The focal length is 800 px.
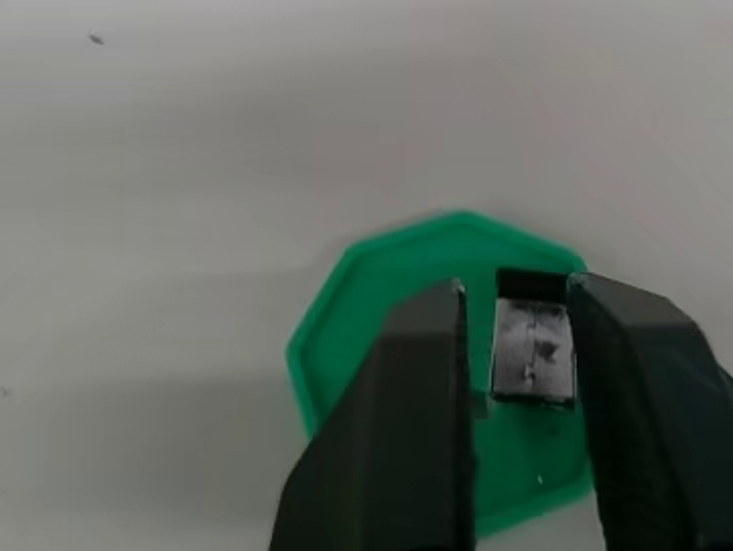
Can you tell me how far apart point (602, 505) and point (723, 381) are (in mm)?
18

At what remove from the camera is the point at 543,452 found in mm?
110

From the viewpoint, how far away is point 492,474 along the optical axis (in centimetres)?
10.8

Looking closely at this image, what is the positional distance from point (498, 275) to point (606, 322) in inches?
1.78

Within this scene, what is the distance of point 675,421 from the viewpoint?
65mm

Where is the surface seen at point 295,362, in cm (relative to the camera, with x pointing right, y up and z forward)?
(-1.0, -1.3, 12.3)

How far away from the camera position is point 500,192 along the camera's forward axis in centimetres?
13.8

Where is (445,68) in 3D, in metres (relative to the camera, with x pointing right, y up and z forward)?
(0.016, 0.041, 0.156)

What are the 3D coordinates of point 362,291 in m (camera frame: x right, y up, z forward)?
(0.000, -0.002, 0.128)

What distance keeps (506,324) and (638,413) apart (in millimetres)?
52

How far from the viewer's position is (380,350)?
0.075 metres

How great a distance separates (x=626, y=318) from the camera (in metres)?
0.076

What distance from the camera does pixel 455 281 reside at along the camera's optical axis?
0.321 feet

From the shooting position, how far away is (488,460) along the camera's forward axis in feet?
0.361

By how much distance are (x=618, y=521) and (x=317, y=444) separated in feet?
0.097

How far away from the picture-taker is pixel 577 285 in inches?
3.69
